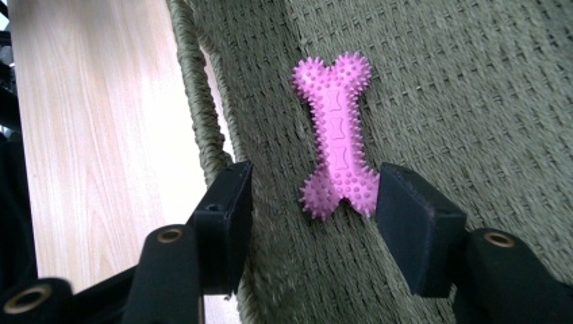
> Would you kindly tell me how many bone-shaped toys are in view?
There is one bone-shaped toy in view.
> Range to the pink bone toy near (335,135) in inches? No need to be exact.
8 inches
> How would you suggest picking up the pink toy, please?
Gently grip its narrow middle.
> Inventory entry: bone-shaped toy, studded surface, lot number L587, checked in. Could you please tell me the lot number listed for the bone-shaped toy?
The lot number listed for the bone-shaped toy is L587.
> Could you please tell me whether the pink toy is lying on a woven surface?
Yes, the pink toy is lying on a woven surface.
